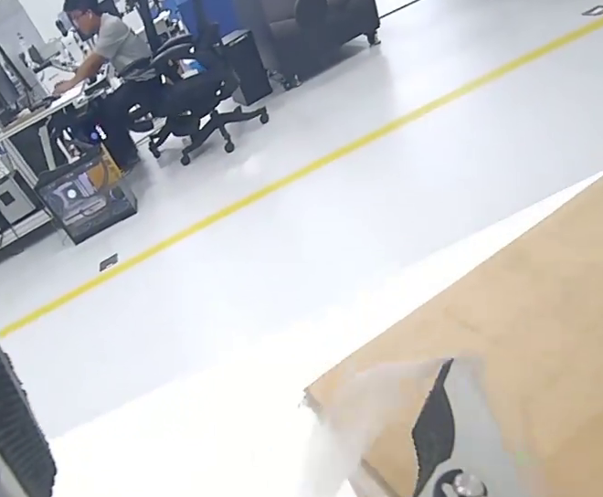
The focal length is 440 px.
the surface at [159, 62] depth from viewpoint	10 feet
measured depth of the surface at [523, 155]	6 feet
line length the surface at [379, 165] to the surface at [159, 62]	6 feet
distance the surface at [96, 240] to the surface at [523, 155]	7 feet
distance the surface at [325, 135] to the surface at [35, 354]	6 feet
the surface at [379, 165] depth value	7 feet
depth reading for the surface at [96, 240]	9 feet
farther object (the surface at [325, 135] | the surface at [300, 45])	The surface at [300, 45]
